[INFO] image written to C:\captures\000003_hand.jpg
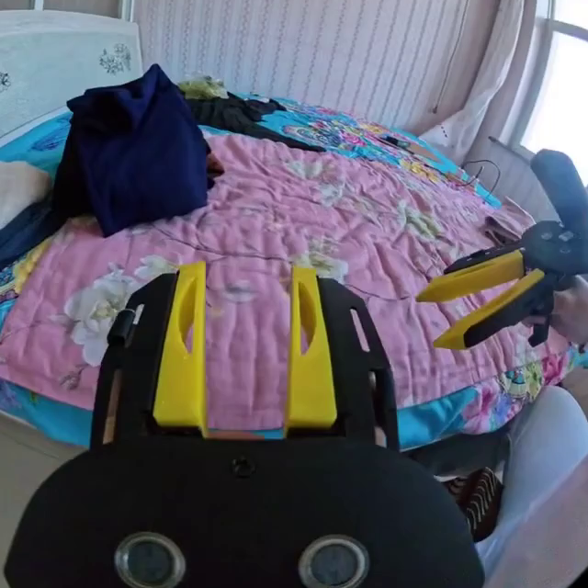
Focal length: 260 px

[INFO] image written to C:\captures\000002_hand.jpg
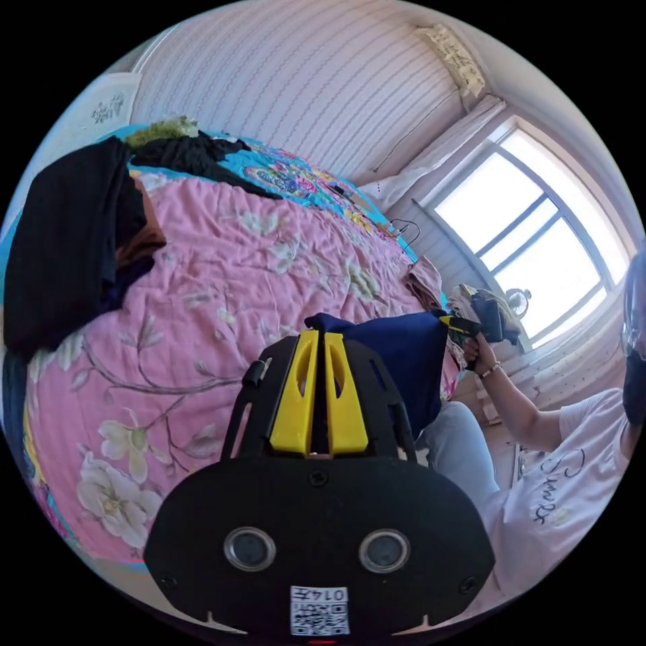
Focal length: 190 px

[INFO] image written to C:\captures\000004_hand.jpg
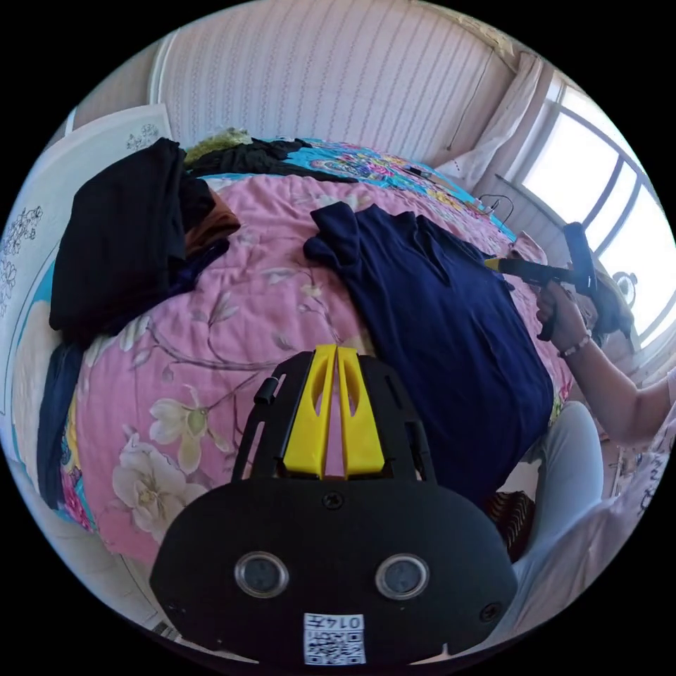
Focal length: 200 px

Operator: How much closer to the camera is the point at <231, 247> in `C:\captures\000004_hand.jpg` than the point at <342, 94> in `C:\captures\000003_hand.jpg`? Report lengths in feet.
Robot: 4.5
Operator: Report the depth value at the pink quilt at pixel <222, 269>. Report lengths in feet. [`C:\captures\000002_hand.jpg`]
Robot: 1.0
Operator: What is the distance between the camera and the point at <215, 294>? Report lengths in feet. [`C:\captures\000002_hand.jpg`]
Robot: 0.9
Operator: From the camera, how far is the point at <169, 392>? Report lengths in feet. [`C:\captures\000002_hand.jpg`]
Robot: 0.6
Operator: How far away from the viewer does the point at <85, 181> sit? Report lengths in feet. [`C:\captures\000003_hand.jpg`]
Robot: 0.9
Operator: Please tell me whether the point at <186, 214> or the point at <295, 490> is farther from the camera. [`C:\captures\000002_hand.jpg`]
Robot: point at <186, 214>
